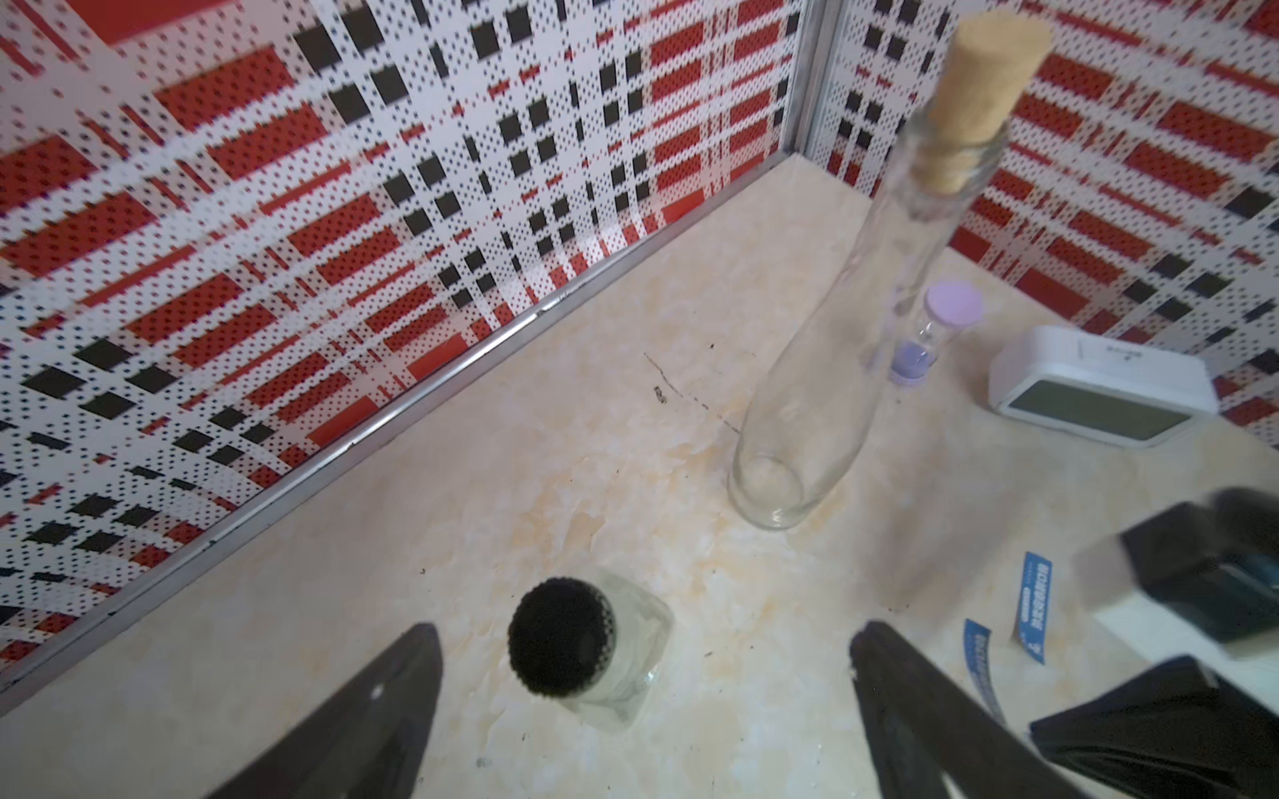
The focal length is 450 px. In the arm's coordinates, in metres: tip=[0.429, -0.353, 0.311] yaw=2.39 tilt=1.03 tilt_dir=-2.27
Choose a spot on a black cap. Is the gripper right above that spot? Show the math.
Black cap: pixel (561, 644)
Spot straight below the gripper: (678, 681)
Gap right in the image: about -0.026 m
Gap up in the image: about 0.003 m
Image right, in the arm's axes = (cos(yaw), sin(yaw)) = (cos(2.39), sin(2.39)) = (-0.731, 0.683)
Image up, in the arm's axes = (-sin(yaw), cos(yaw)) = (-0.683, -0.731)
Move = gap right * image right + gap up * image up = -0.026 * (-0.731, 0.683) + 0.003 * (-0.683, -0.731) = (0.017, -0.020) m
Target = tip + move = (0.429, -0.353) + (0.017, -0.020) = (0.446, -0.373) m
Distance to move = sqrt(0.017^2 + (-0.020)^2) = 0.026 m
Lined up (within 0.02 m)? 0.026 >= 0.02, so no
